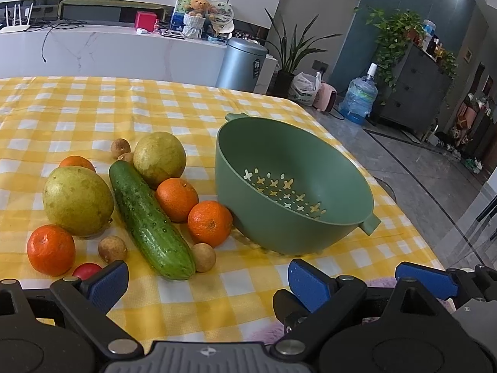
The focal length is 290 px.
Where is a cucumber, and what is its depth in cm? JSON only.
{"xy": [158, 240], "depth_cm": 23.9}
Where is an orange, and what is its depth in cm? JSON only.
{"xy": [50, 248], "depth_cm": 20.0}
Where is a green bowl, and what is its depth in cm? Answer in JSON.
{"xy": [294, 194], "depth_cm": 40.1}
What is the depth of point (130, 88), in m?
0.550
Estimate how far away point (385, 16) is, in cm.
190.1
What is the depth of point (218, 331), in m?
0.220
